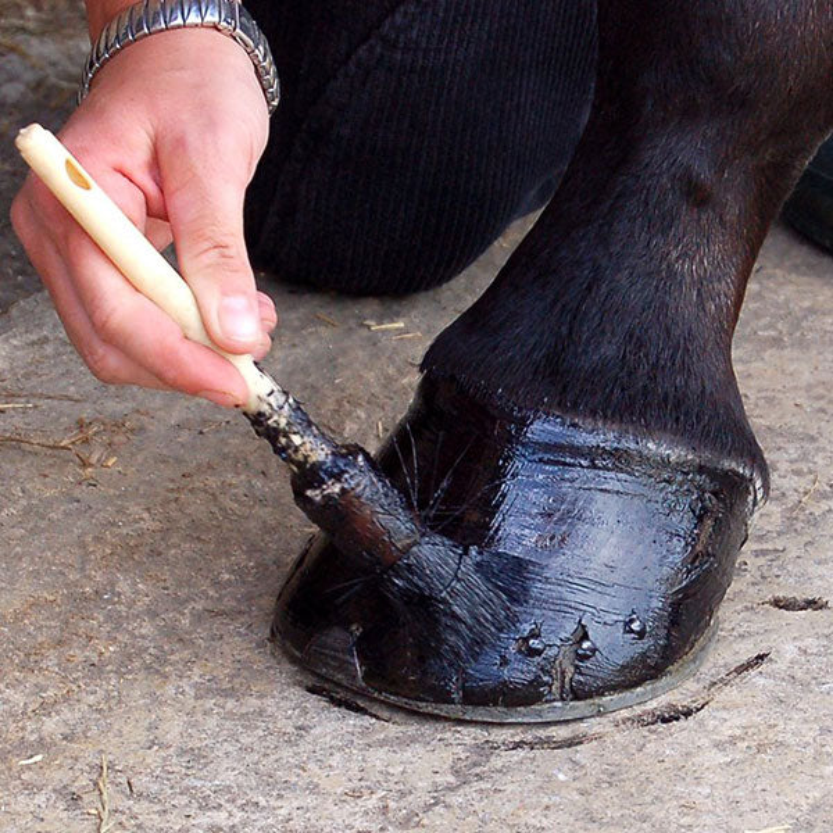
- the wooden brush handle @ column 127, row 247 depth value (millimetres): 606
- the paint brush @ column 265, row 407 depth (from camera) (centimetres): 65
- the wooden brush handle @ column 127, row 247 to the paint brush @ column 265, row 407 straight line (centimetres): 6
